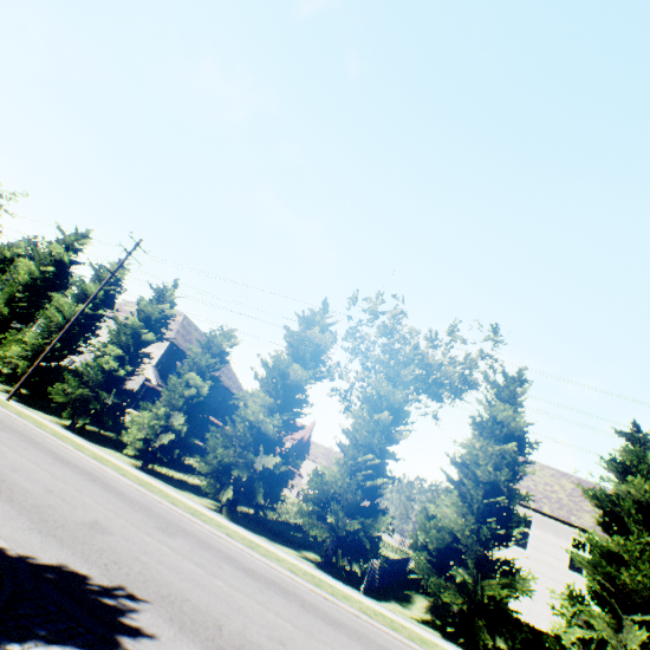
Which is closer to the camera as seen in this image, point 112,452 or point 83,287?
point 112,452

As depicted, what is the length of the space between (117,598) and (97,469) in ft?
35.4

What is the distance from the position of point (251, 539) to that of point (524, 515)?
36.1 ft

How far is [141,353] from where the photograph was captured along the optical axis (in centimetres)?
2421

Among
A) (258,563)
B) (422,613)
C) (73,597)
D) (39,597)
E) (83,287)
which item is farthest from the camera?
(83,287)

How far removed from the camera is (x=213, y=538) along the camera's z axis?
1283 cm

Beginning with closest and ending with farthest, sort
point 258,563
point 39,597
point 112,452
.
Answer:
1. point 39,597
2. point 258,563
3. point 112,452

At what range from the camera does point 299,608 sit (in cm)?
967

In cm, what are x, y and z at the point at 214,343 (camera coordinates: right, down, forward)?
(-651, 114, 2284)

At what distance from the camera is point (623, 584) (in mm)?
13722

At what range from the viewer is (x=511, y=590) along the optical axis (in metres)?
14.1

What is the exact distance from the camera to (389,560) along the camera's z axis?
1733 cm

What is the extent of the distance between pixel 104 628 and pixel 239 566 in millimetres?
6566

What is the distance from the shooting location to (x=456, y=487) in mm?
16471

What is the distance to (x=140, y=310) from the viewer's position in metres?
25.4

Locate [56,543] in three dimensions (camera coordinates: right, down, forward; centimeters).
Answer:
(-468, 383, 688)

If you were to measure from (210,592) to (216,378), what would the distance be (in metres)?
15.7

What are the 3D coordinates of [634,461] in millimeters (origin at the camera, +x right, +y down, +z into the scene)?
(12965, 5753, 15257)

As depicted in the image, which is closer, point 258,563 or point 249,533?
point 258,563

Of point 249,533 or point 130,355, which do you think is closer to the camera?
point 249,533

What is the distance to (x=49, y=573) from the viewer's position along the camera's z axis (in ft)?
18.8

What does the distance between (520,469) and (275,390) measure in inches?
486

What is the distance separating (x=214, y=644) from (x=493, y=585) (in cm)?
1207
